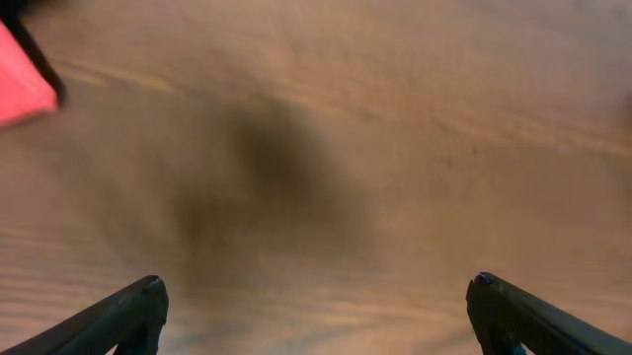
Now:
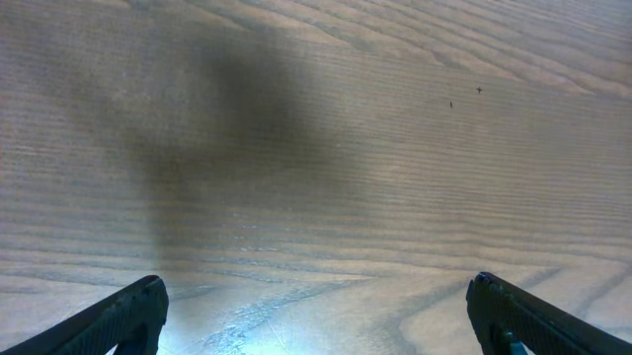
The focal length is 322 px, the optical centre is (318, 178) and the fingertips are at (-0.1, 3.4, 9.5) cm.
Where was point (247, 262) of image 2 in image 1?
[271, 304]
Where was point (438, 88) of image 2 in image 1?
[437, 150]
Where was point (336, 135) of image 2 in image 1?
[346, 192]
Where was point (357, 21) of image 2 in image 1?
[363, 94]
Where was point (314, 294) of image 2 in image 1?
[332, 335]
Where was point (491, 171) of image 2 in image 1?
[492, 223]
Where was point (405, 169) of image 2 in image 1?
[410, 221]
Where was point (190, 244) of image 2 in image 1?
[222, 287]
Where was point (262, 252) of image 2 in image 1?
[284, 295]
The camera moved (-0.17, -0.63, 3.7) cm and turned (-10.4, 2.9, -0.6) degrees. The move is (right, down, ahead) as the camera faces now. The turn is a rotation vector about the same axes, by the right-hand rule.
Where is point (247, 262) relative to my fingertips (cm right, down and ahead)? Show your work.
In image 1: (271, 304)
Lens distortion: small
With the camera's turn undone = (271, 304) rotated by (10.4, -2.9, 0.6) degrees = (256, 241)
Shift in y = 241 - 262 = -21 px
Pixels from centre = 241 - 178 = 63 px
Depth = (focal length * move down - pixels from centre * move ahead) / shift = (322 * (-0.63) - 63 * 3.7) / (-21) = (-202.86 - 233.1) / (-21) = -435.96 / (-21) = 20.8 cm
Right of the camera = (x - centre x) * depth / focal length = (247 - 318) * 20.8 / 322 = -4.6 cm
Down from the camera = (y - centre y) * depth / focal length = (262 - 178) * 20.8 / 322 = 5.4 cm
From the fingertips = (right, down, depth) - fingertips = (-4.6, 5.4, 20.8) - (-0.1, 3.4, 9.5) = (-4.5, 2.0, 11.3) cm
Between the fingers? no
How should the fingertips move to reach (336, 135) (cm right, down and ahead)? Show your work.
In image 1: (346, 192)
Lens distortion: small
With the camera's turn undone = (346, 192) rotated by (10.4, -2.9, 0.6) degrees = (330, 134)
Shift in x = 330 - 336 = -6 px, too small to triangulate
Depth ≈ 24.3 cm
Right of the camera = (x - centre x) * depth / focal length = (336 - 318) * 24.3 / 322 = 1.4 cm
Down from the camera = (y - centre y) * depth / focal length = (135 - 178) * 24.3 / 322 = -3.2 cm
From the fingertips = (right, down, depth) - fingertips = (1.4, -3.2, 24.3) - (-0.1, 3.4, 9.5) = (1.5, -6.6, 14.8) cm
Between the fingers? no
